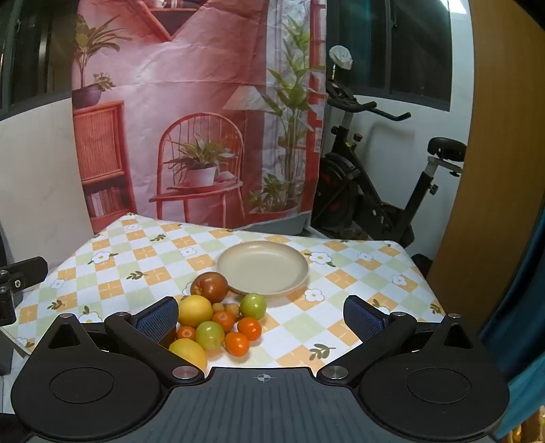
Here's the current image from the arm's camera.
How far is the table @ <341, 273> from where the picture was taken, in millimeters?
~553 millimeters

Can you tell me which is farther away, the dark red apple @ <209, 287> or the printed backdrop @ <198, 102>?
the printed backdrop

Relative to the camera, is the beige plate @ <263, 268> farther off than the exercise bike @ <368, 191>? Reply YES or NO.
NO

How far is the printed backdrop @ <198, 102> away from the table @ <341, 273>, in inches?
~34.1 inches

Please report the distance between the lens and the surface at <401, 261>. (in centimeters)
~59.9 centimeters

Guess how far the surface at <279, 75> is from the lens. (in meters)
~1.057 meters

